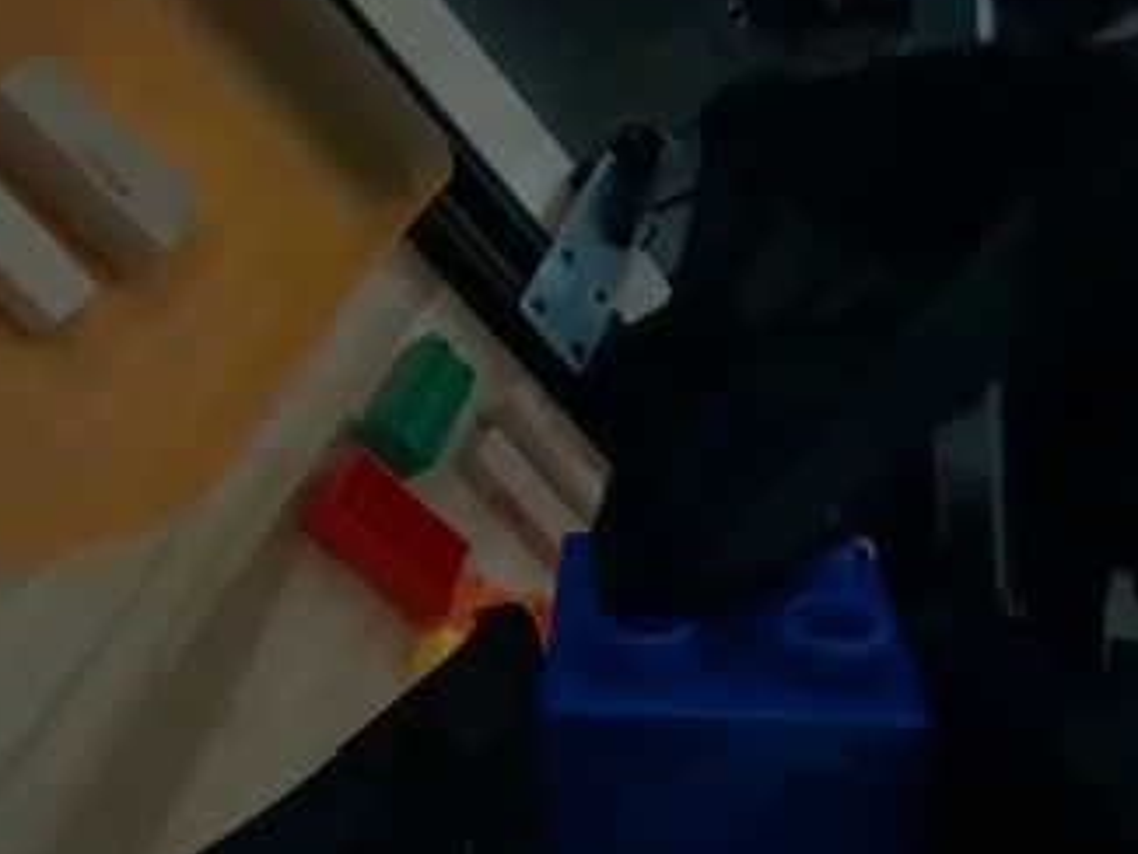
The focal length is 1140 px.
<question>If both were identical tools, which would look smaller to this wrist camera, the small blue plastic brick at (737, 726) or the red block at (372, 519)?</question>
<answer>the red block</answer>
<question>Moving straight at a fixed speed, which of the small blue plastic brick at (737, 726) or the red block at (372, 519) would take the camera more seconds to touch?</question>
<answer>the red block</answer>
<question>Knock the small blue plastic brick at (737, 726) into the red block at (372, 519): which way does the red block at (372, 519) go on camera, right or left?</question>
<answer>left</answer>
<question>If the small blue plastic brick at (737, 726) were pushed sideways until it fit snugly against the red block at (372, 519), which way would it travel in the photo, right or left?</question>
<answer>left</answer>
